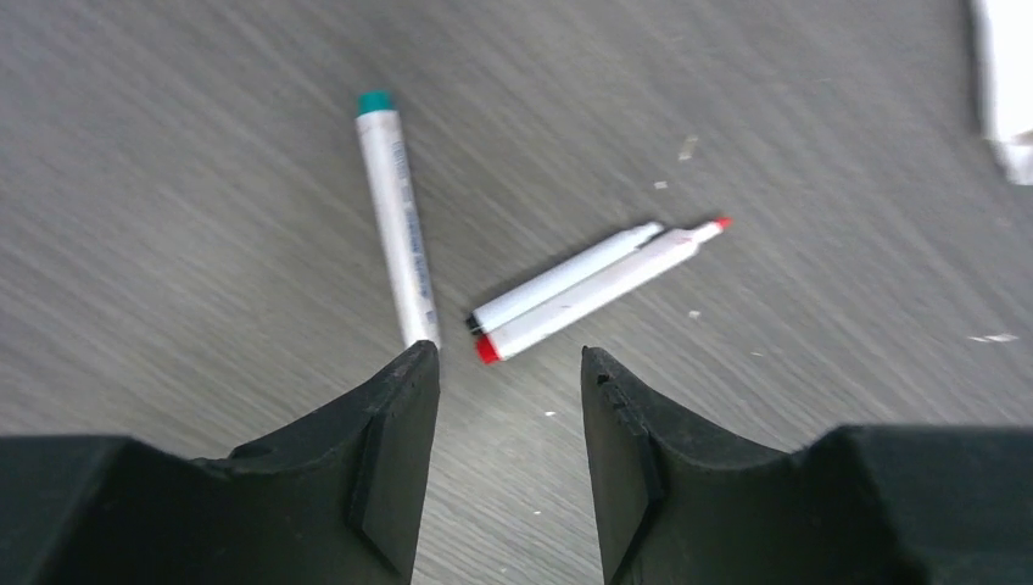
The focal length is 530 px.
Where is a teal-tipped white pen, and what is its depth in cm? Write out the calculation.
Location: (378, 122)
Edges: (377, 225), (417, 217)
Size in pixels = √((417 - 377)² + (225 - 217)²) = 41 px
Actual size ≈ 1.4 cm
Distance from the camera = focal length × actual size / size in pixels = 530 × 1.4 / 41 = 18.1 cm
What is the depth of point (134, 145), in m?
0.171
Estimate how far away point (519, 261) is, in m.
0.201
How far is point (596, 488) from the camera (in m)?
0.122
